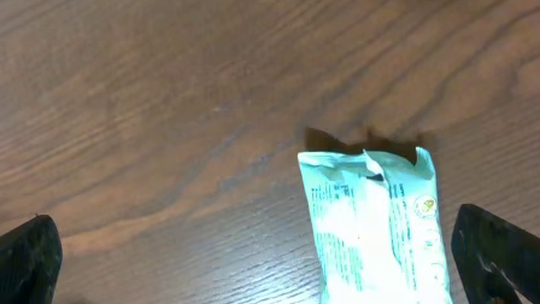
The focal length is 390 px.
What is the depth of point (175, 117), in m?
0.28
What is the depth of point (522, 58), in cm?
22.4
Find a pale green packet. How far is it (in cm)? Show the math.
Position in the image: (373, 196)
Edges: (316, 244), (439, 227)
Size in pixels = √((439 - 316)² + (244 - 227)²) = 124 px
Physical size ≈ 6.8 cm
Distance = focal length × physical size / size in pixels = 390 × 6.8 / 124 = 21.4 cm
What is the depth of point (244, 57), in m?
0.27
